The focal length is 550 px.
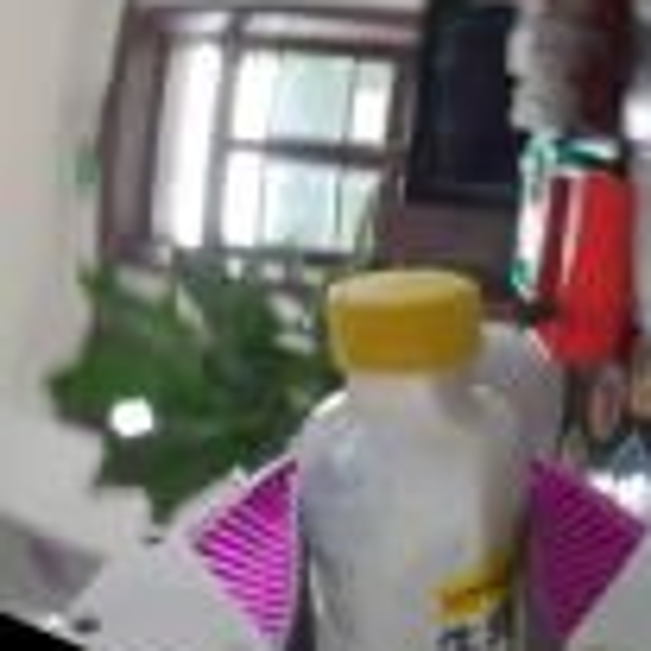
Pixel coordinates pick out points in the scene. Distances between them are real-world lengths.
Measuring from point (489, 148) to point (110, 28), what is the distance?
344.8 centimetres

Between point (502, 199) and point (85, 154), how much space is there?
343.9 centimetres

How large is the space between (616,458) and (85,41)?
13.294 ft

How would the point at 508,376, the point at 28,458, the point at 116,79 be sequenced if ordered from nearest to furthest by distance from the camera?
the point at 508,376
the point at 28,458
the point at 116,79

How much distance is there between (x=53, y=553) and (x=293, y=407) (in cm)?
113.2

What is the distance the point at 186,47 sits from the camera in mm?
3648

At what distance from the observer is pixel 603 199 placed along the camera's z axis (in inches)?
14.23

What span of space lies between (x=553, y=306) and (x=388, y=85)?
138.09 inches

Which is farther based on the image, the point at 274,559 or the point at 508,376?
the point at 508,376

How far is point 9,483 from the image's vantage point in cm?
131.6

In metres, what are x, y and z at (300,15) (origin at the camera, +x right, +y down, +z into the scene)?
(-0.216, -1.966, 3.170)

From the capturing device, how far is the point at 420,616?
0.344ft

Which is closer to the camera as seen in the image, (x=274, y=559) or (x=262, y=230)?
(x=274, y=559)

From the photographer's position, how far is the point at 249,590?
8.7cm

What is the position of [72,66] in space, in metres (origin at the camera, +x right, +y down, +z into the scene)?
(-1.823, -1.676, 3.236)

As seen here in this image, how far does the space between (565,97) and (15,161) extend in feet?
11.410

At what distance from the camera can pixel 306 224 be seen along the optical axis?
12.987 ft

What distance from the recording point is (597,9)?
1.182 feet

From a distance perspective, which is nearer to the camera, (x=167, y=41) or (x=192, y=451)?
(x=192, y=451)

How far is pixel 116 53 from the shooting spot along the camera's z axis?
3.335 m

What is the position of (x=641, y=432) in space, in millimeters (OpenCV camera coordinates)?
(209, 81, 327)

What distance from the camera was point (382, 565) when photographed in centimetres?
10.2

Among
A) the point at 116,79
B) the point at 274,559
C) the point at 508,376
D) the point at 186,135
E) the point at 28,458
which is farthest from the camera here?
the point at 186,135
